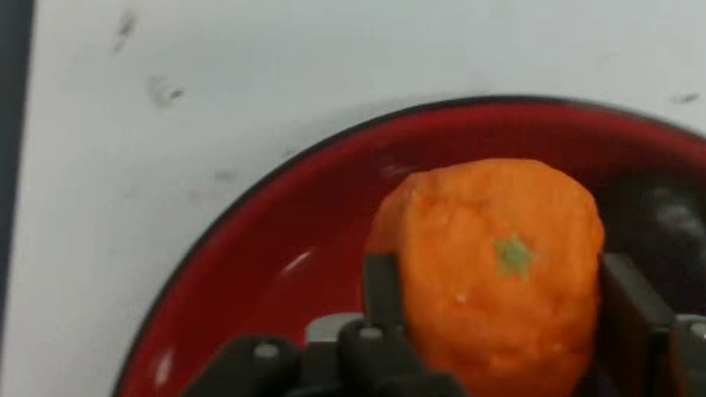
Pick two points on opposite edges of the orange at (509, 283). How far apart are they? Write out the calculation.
Physical size ≈ 4.9 cm
Edge pixels: (452, 165), (563, 395)
Size in pixels = √((563 - 452)² + (395 - 165)²) = 255 px
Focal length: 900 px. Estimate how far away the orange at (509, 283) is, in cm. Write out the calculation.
Distance from the camera = focal length · physical size / size in pixels = 900 · 4.9 / 255 = 17.3 cm
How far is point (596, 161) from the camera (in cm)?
28.1
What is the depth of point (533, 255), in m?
0.170
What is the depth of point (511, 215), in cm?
17.5
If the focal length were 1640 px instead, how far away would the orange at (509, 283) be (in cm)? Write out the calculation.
Distance from the camera = focal length · physical size / size in pixels = 1640 · 4.9 / 255 = 31.5 cm
